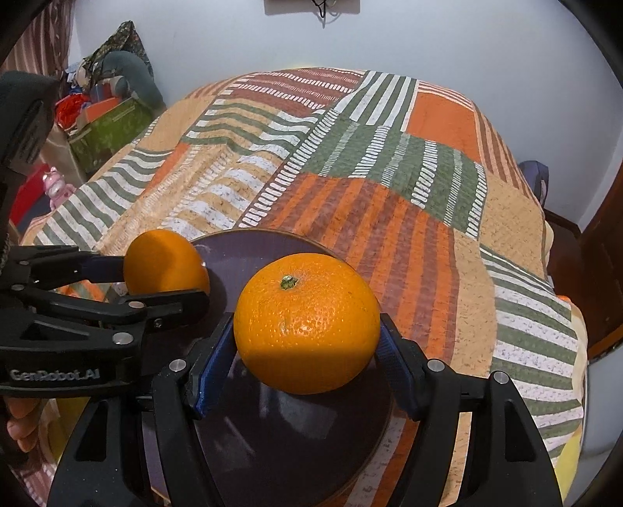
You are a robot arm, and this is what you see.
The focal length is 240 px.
Compute the norm of the vector from point 240,99 to the stemmed orange at 307,323. Answer in cm.
35.7
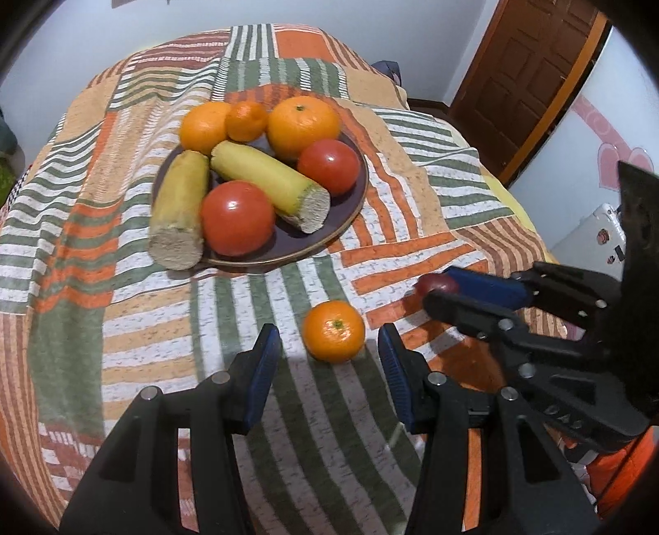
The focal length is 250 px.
Compute the norm of the vector from the dark plate at 347,219 to the dark red fruit at 437,283. Answer in cm.
8.3
